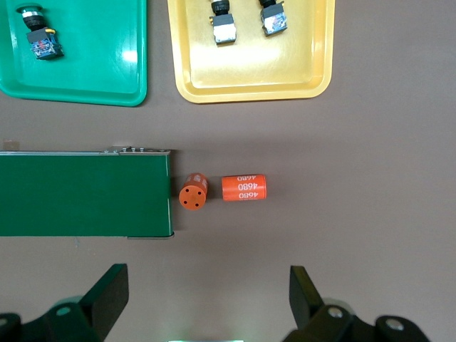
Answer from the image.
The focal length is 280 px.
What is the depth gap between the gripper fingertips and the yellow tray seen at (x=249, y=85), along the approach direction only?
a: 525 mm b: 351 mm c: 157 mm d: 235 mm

b: 351 mm

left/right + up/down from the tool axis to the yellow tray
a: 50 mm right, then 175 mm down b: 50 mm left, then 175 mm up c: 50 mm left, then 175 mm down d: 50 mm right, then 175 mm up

d: 50 mm right, then 175 mm up

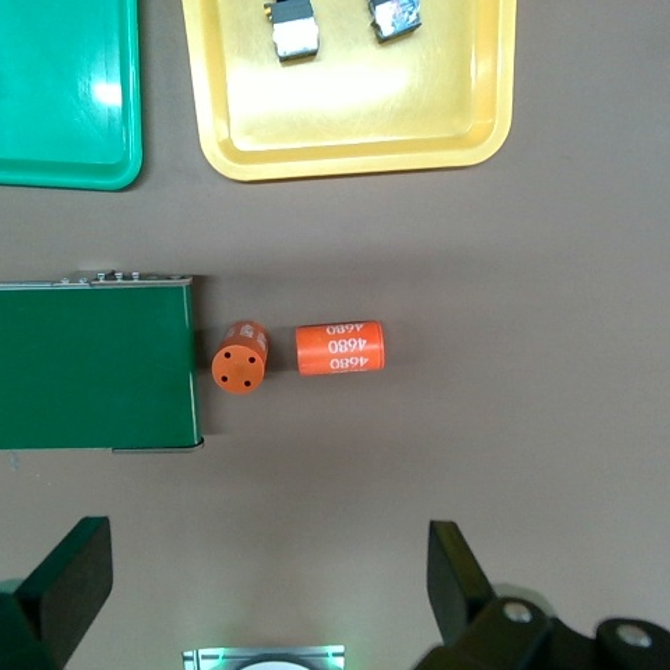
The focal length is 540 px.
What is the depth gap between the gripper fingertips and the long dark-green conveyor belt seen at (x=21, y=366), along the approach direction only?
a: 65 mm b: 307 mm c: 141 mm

b: 307 mm

